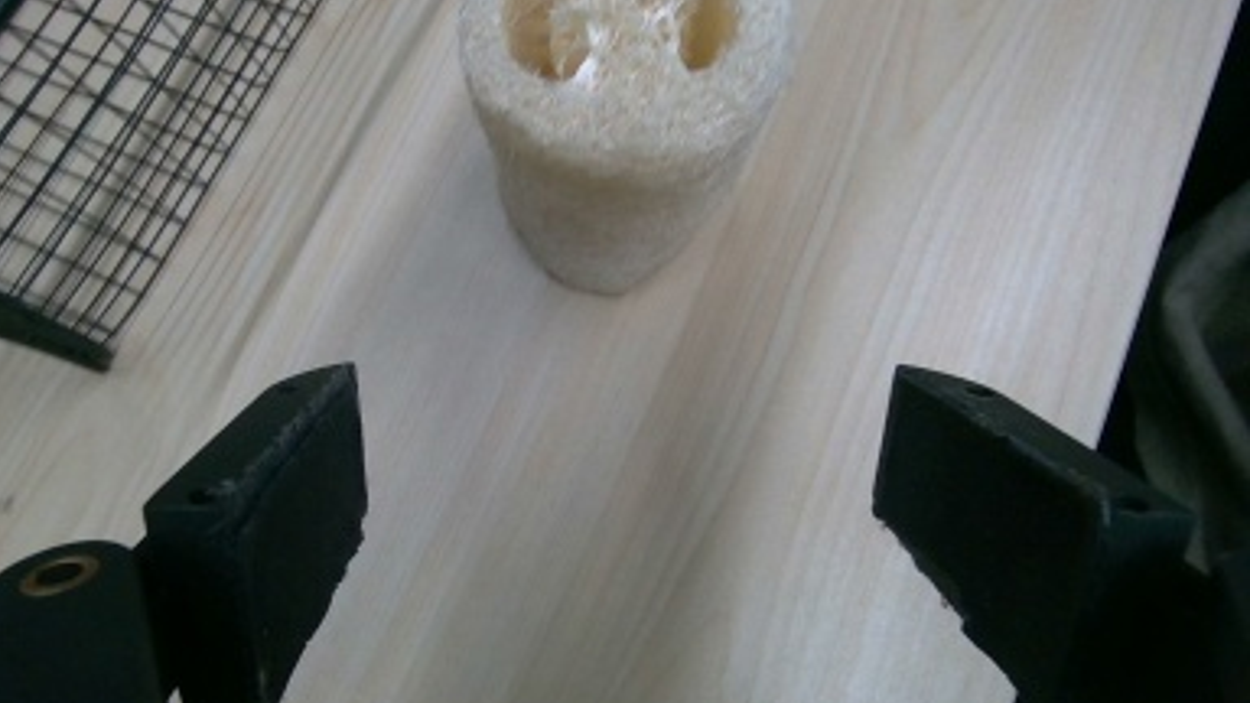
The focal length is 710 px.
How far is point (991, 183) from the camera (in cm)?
19.2
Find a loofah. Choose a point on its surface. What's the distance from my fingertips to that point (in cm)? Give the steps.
Where the fingertips would meet: at (620, 408), depth: about 11.4 cm
Loofah: at (620, 102), depth: about 12.7 cm
Ahead = object depth - fingertip depth = 12.7 - 11.4 = 1.3 cm
Right of the fingertips: about 0.1 cm
Down from the fingertips: about -5.4 cm
Straight-line distance = sqrt(ahead^2 + right^2 + down^2) = sqrt(1.3^2 + 0.1^2 + (-5.4)^2) = 5.6 cm
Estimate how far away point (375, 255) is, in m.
0.207
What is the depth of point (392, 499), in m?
0.191
